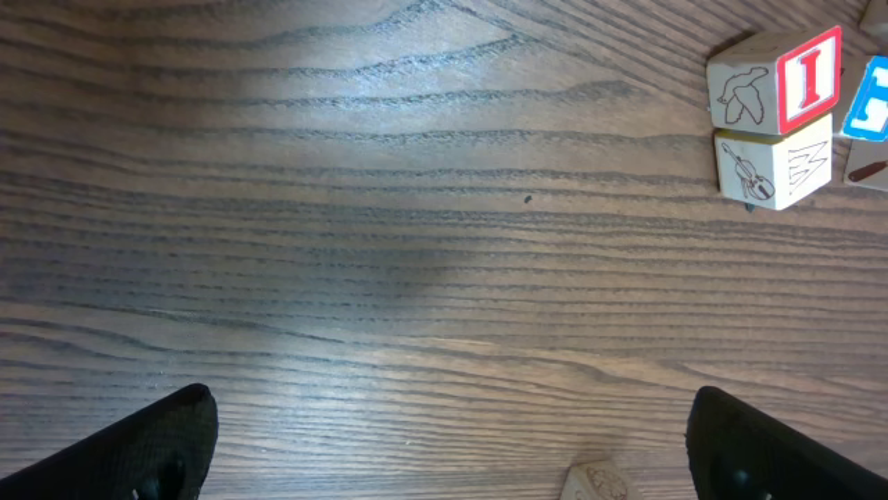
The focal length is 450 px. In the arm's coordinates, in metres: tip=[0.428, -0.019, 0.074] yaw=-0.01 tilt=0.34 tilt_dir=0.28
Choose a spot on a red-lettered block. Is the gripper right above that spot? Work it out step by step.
Red-lettered block: at (772, 77)
Spot straight below the gripper: (372, 265)
Offset right in the image: about 0.141 m
Offset up in the image: about 0.068 m
Image right, in the arm's axes = (cos(yaw), sin(yaw)) = (cos(-0.01), sin(-0.01)) = (1.000, -0.010)
Image up, in the arm's axes = (-sin(yaw), cos(yaw)) = (0.010, 1.000)
Move = offset right * image right + offset up * image up = 0.141 * (1.000, -0.010) + 0.068 * (0.010, 1.000) = (0.142, 0.067) m
Goal = tip + move = (0.428, -0.019) + (0.142, 0.067) = (0.570, 0.048) m
Length of the move = sqrt(0.142^2 + 0.067^2) = 0.157 m
Lined up (within 0.02 m)? 0.157 >= 0.02, so no
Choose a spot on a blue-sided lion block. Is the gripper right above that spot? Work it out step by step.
Blue-sided lion block: at (862, 109)
Spot straight below the gripper: (372, 265)
Offset right in the image: about 0.193 m
Offset up in the image: about 0.057 m
Image right, in the arm's axes = (cos(yaw), sin(yaw)) = (cos(-0.01), sin(-0.01)) = (1.000, -0.010)
Image up, in the arm's axes = (-sin(yaw), cos(yaw)) = (0.010, 1.000)
Move = offset right * image right + offset up * image up = 0.193 * (1.000, -0.010) + 0.057 * (0.010, 1.000) = (0.194, 0.055) m
Goal = tip + move = (0.428, -0.019) + (0.194, 0.055) = (0.622, 0.036) m
Length of the move = sqrt(0.194^2 + 0.055^2) = 0.202 m
Lined up (within 0.02 m)? 0.202 >= 0.02, so no
